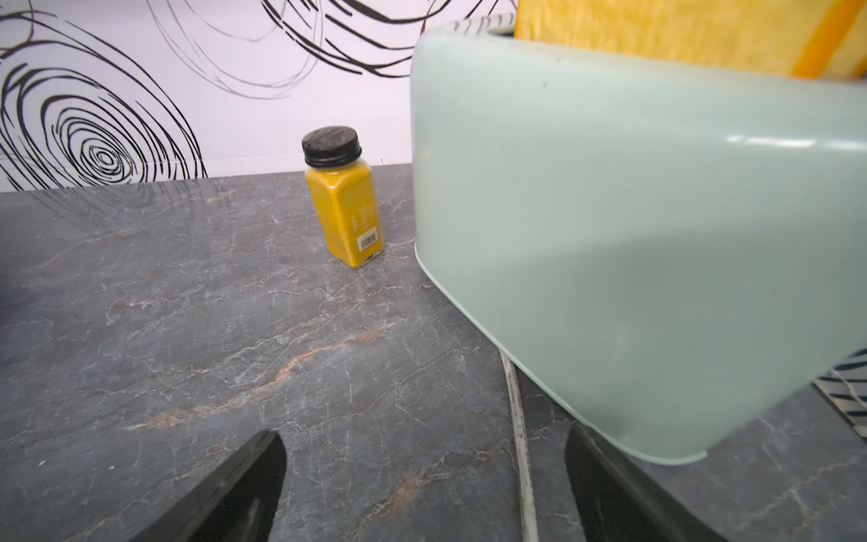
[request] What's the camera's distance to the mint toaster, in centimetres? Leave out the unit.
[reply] 10.4
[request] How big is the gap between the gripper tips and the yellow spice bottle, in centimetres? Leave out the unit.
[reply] 18.8
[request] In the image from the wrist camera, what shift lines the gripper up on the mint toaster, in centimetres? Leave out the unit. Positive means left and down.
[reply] -7.1, -5.1
